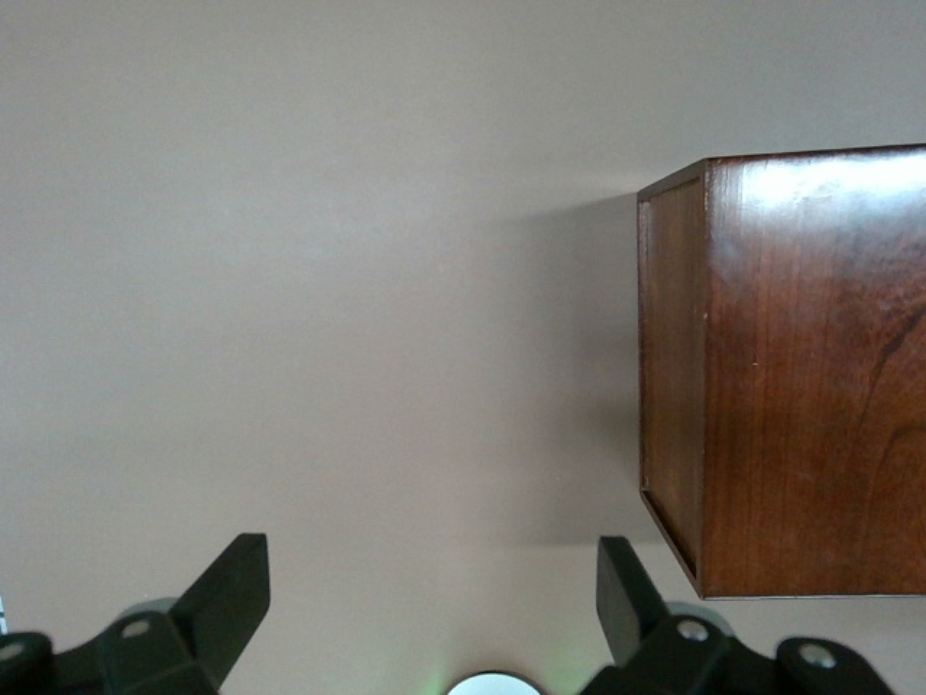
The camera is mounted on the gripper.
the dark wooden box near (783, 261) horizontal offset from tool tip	9 inches to the right
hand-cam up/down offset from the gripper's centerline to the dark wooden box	4 inches up
